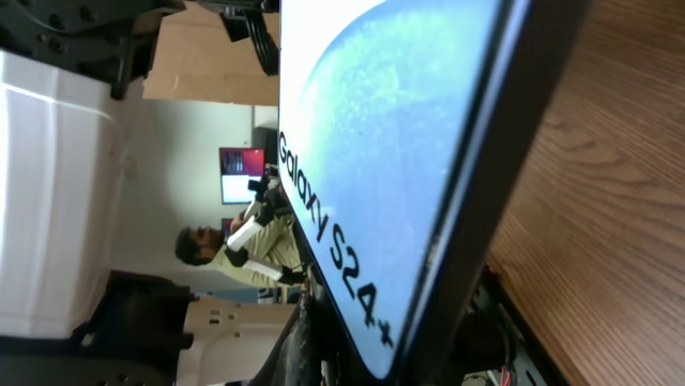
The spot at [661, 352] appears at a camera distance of 10.4 inches.
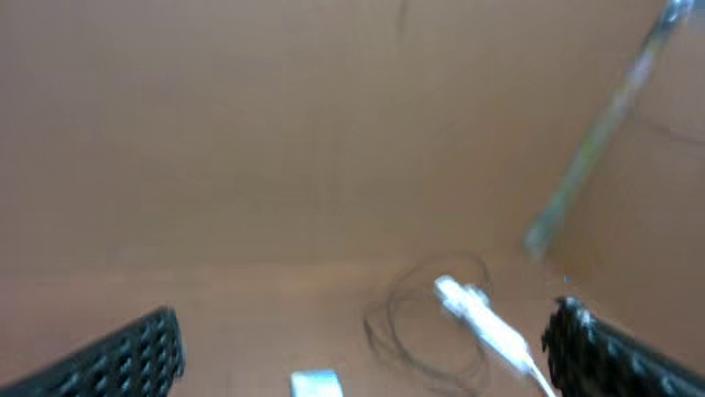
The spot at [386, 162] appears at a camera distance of 29.5 inches.
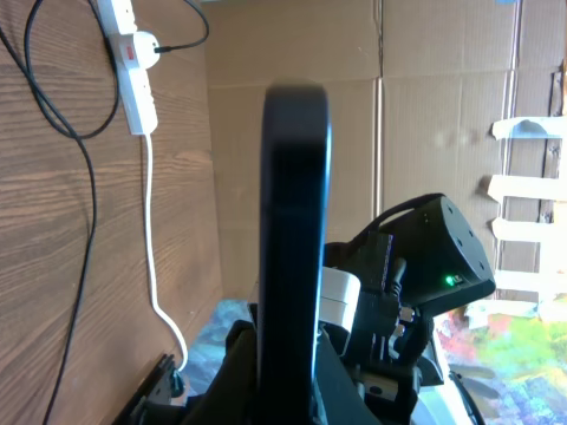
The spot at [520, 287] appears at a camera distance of 40.5 inches.
